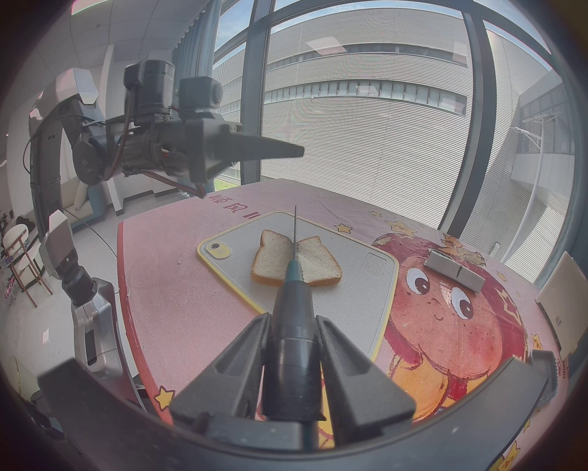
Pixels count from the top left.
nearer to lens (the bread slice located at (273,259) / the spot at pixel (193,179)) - the spot at pixel (193,179)
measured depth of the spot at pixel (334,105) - 75 centimeters
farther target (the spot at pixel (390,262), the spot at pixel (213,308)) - the spot at pixel (390,262)
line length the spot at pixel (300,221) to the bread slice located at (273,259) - 15 centimeters
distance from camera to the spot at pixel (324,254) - 21 centimeters
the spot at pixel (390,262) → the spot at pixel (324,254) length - 12 centimeters
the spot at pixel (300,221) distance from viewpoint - 32 centimeters
